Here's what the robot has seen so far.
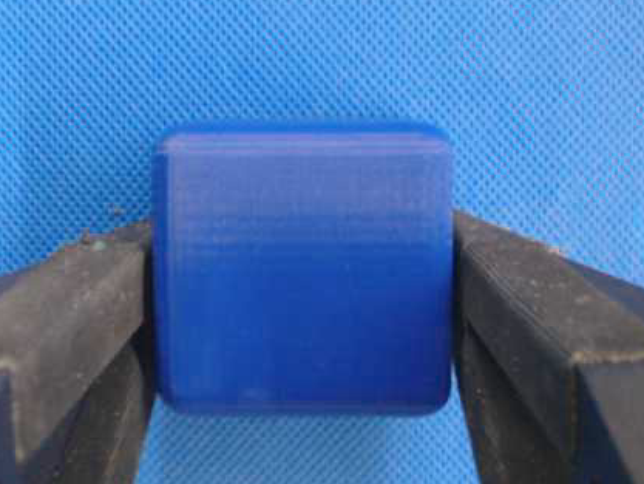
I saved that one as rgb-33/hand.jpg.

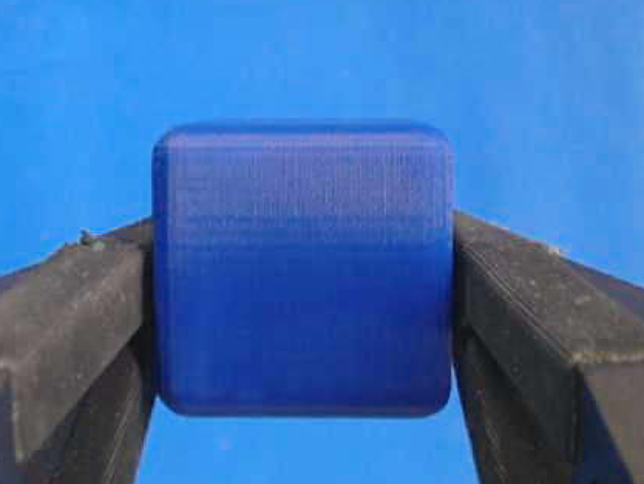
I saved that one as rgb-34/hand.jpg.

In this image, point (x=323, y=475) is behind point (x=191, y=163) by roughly 227 mm.
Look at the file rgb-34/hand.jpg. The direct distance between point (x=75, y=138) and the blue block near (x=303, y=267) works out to 240 mm.
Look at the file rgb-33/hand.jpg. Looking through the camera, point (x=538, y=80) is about 172 mm away.
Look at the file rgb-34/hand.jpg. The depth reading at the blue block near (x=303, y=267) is 137 mm.
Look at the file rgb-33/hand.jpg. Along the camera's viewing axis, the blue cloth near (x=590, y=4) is 170 mm out.
